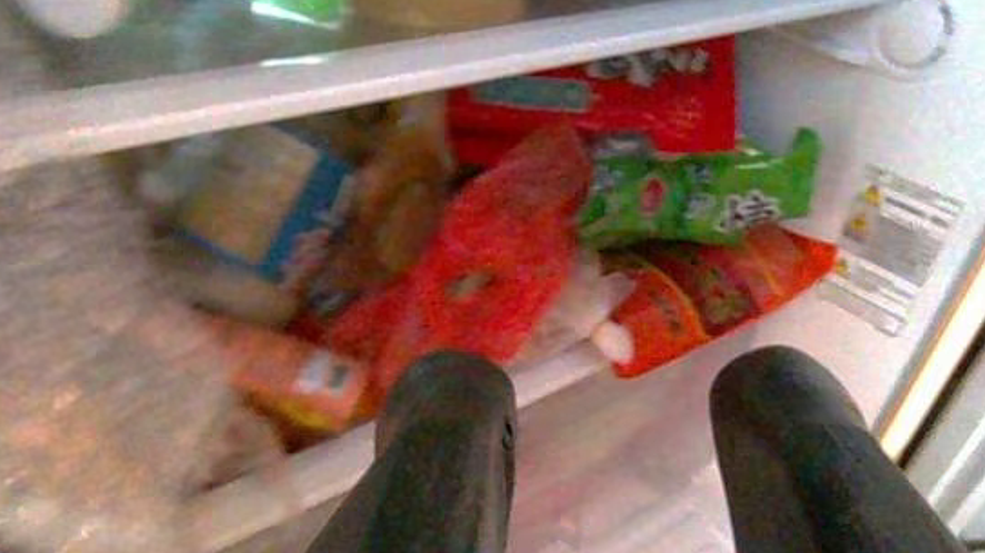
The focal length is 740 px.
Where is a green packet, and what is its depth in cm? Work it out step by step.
Position in the image: (704, 189)
Edges: (696, 155), (707, 243)
Size in pixels = √((707 − 696)² + (243 − 155)²) = 89 px
Real size ≈ 4.9 cm
Distance = focal length × real size / size in pixels = 740 × 4.9 / 89 = 40.7 cm
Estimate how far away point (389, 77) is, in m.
0.193
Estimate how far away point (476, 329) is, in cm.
33.2
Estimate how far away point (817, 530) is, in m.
0.067
